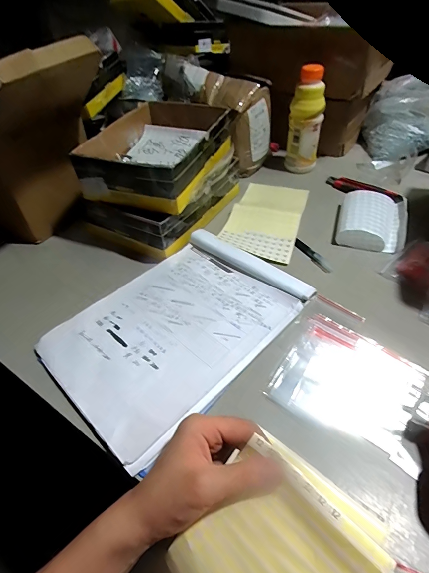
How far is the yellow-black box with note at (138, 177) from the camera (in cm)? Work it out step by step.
Endpoints: (70, 153), (228, 152)
Actual span ≈ 26.6 cm
Apparent span = √((228 − 70)² + (153 − 152)²) = 158 px
Focal length ≈ 330 px
Distance from the camera = focal length × actual span / apparent span = 330 × 26.6 / 158 = 55.6 cm
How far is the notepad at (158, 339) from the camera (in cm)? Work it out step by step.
Endpoints: (126, 471), (311, 286)
Actual span ≈ 34.2 cm
Apparent span = √((311 − 126)² + (471 − 286)²) = 262 px
Distance from the camera = focal length × actual span / apparent span = 330 × 34.2 / 262 = 43.1 cm
